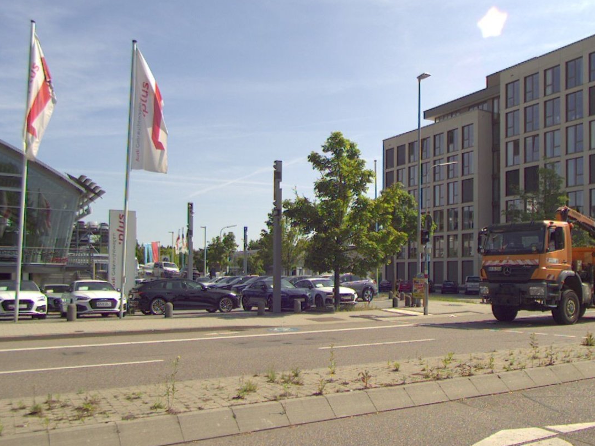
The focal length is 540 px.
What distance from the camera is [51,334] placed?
13.1 metres

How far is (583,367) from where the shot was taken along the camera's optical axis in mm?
7200

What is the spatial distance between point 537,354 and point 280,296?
15610 mm

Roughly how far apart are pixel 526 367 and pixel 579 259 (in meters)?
12.6

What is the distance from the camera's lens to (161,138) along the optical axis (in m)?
18.2

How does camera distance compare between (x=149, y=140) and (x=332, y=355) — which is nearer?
(x=332, y=355)

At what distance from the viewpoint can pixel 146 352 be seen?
959 centimetres

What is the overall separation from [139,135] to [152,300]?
6.78 m

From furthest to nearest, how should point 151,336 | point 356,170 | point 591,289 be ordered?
point 356,170 > point 591,289 > point 151,336

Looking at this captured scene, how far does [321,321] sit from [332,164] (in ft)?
23.9

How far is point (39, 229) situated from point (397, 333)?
149 ft

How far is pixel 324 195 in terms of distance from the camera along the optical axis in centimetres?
2301

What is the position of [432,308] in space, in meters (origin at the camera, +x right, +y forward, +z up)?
(5.34, 21.39, -3.27)

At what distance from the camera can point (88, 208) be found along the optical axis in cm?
3561

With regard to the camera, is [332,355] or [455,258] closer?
[332,355]

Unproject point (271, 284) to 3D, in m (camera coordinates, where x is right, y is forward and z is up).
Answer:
(-1.06, 21.84, -2.38)

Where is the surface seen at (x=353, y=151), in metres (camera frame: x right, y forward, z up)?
(2.32, 22.87, 2.83)

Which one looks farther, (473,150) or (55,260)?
(473,150)

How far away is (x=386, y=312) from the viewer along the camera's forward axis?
1932 centimetres

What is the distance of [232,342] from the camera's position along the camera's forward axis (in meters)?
11.3

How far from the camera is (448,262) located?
74.8 m

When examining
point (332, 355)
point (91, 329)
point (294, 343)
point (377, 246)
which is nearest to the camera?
point (332, 355)

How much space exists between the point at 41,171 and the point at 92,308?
18.0 meters
